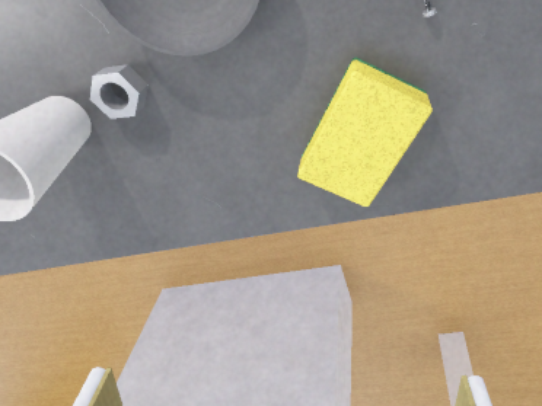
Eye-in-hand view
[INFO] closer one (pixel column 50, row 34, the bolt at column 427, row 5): bolt at column 427, row 5
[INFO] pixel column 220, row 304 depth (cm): 168.8
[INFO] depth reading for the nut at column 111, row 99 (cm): 40.1
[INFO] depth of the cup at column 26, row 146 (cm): 34.8
